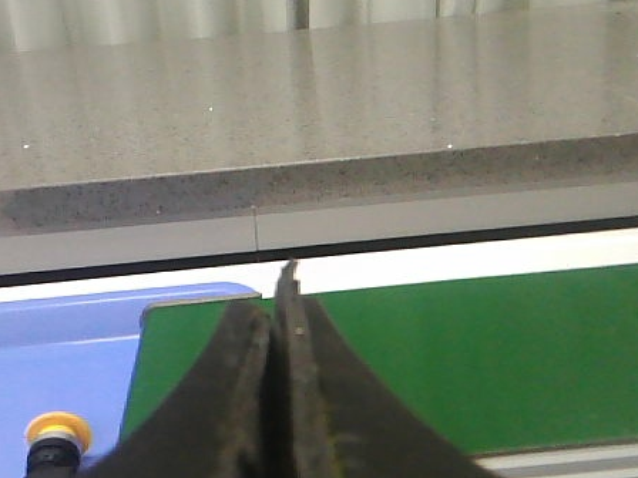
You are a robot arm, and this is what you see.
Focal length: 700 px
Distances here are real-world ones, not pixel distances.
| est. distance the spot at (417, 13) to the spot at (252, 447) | 1161 mm. |
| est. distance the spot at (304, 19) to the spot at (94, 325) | 785 mm. |
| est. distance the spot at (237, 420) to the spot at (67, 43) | 1201 mm. |
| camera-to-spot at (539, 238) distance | 659 mm. |
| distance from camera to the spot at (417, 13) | 1161 mm. |
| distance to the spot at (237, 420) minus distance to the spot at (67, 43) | -1068 mm. |
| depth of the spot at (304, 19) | 1169 mm. |
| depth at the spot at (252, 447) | 86 mm. |
